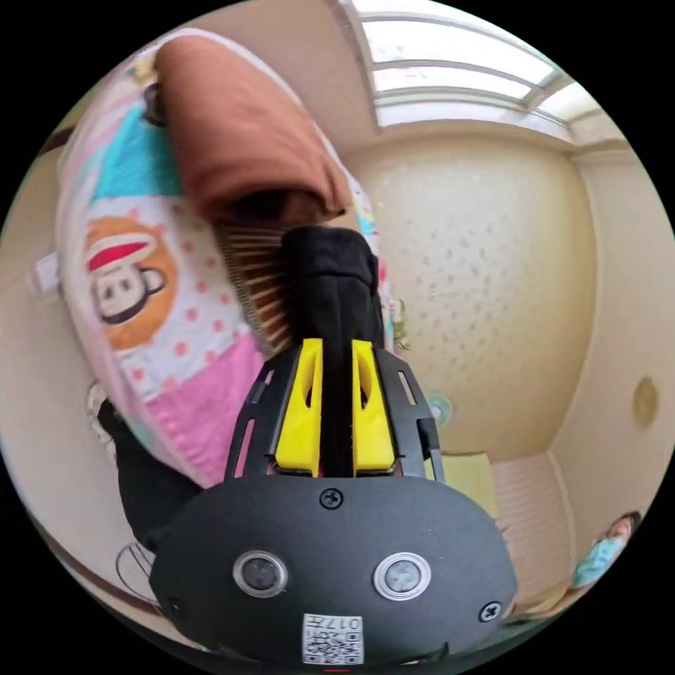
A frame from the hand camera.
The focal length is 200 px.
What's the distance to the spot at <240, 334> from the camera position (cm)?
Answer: 17.0 centimeters
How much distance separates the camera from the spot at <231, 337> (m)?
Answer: 0.162 meters
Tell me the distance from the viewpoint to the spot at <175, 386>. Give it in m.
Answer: 0.110 meters
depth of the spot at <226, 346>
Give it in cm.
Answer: 15.6 centimeters
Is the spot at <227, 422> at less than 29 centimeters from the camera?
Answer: Yes
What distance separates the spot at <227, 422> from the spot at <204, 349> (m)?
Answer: 0.062 meters
